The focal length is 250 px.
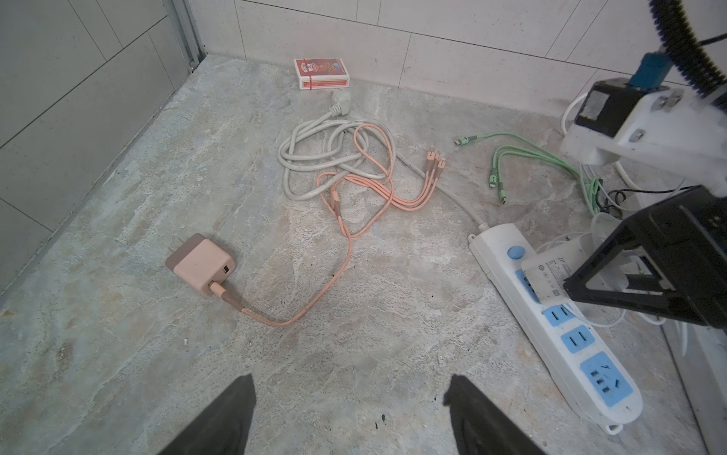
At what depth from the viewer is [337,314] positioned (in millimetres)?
259

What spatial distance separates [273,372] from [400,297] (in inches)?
5.51

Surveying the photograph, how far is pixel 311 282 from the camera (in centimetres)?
27.2

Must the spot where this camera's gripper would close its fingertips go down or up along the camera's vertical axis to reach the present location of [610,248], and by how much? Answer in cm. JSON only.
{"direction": "up", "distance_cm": 4.6}

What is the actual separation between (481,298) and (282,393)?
0.222 meters

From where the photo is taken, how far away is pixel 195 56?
0.494 m

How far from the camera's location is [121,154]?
1.289 feet

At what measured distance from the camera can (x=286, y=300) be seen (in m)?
0.261

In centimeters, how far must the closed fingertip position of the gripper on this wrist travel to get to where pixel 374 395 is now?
15.5

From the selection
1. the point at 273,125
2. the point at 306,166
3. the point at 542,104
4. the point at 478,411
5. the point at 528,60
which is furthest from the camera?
the point at 542,104

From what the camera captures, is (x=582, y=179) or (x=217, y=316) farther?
(x=582, y=179)

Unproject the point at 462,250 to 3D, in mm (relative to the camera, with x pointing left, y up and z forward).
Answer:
(-136, -11, 312)

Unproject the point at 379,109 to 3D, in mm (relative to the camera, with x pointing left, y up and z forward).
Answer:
(-47, 212, 440)

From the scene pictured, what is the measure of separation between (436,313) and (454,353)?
0.038 meters

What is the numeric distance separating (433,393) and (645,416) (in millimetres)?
208

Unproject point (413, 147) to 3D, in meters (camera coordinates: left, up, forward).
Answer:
(-0.097, 0.136, 0.399)

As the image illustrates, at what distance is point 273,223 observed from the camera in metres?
0.303

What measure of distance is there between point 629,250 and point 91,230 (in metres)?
0.478

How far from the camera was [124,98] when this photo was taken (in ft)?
1.284

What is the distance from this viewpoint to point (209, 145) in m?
0.356

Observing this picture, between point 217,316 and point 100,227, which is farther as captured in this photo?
point 100,227

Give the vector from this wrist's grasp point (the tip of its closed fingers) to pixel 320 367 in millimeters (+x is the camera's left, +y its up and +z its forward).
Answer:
(28, -57, 139)

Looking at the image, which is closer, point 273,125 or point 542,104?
point 273,125

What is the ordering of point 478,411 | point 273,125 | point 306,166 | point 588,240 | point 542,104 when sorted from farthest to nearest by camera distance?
point 542,104
point 273,125
point 306,166
point 588,240
point 478,411

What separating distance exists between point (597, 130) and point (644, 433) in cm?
26.4

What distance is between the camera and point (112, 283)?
25.1cm

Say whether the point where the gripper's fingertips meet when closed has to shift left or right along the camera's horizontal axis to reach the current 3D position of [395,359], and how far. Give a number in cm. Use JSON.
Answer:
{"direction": "right", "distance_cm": 4.3}
